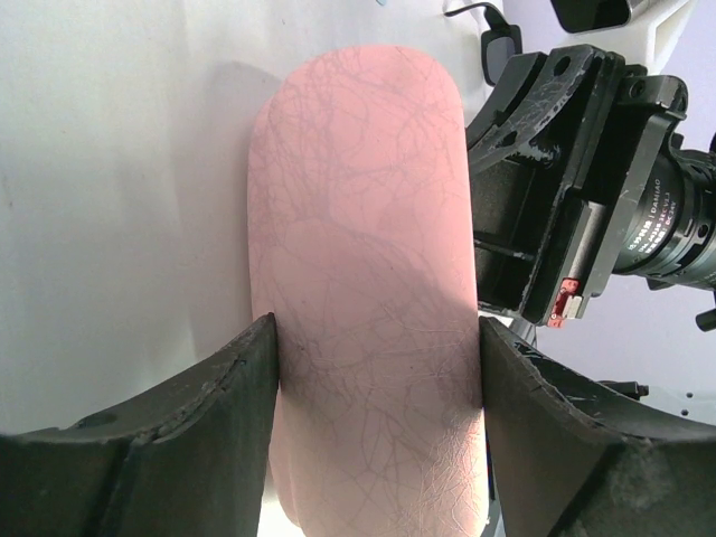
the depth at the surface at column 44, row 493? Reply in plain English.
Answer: About 0.051 metres.
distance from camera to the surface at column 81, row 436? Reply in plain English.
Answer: About 0.063 metres.
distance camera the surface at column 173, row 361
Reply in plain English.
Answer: About 0.144 metres from the camera.
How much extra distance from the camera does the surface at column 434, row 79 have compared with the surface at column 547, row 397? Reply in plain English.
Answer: Estimated 0.053 metres.
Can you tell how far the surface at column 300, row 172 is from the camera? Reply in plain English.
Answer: 0.138 metres or so.
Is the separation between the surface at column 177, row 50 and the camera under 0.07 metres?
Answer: no
